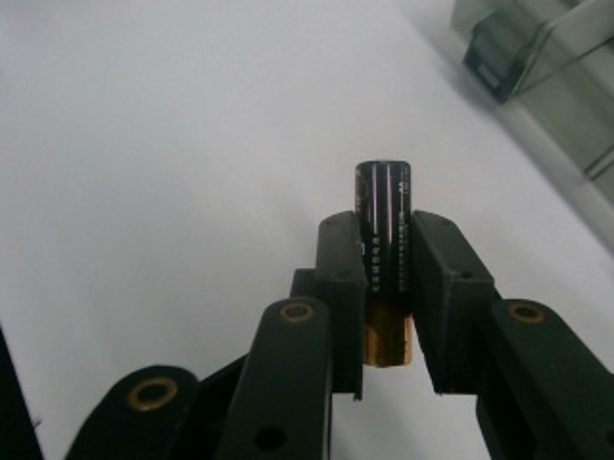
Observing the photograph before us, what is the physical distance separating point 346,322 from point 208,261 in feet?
0.367

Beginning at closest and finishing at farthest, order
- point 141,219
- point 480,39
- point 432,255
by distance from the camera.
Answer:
1. point 432,255
2. point 480,39
3. point 141,219

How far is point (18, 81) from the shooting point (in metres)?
0.220

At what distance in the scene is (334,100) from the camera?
0.628 ft

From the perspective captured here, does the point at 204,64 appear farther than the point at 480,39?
Yes

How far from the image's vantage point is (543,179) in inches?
6.51

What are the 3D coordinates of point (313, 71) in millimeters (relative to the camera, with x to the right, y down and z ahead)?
(4, -75, 198)

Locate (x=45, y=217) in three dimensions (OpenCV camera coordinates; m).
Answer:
(-0.115, -0.006, 0.194)

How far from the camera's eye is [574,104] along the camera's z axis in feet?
0.472

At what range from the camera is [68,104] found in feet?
0.694

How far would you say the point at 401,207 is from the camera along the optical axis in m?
0.097

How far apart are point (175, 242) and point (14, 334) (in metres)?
0.073

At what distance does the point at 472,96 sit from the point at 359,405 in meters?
0.140

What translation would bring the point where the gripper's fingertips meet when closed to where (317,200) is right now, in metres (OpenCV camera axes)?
(-0.014, -0.019, 0.067)

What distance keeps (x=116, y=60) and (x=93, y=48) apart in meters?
0.016

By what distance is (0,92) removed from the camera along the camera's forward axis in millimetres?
219

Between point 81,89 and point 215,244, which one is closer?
point 215,244

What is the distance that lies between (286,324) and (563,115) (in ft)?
0.478

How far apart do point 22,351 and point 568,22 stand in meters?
0.246

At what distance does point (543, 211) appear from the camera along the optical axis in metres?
0.162

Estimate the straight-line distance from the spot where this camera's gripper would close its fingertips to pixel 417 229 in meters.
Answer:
0.020

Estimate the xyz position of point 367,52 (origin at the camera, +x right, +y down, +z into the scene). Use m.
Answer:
(0.029, -0.085, 0.197)

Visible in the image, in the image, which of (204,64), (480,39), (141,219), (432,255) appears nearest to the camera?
(432,255)

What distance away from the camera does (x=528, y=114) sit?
0.173m

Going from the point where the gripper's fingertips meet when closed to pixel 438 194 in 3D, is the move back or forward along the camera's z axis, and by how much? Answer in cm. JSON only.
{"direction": "forward", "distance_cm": 5.9}

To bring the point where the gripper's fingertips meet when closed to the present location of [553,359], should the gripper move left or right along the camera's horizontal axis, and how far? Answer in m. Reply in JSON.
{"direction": "right", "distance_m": 0.016}
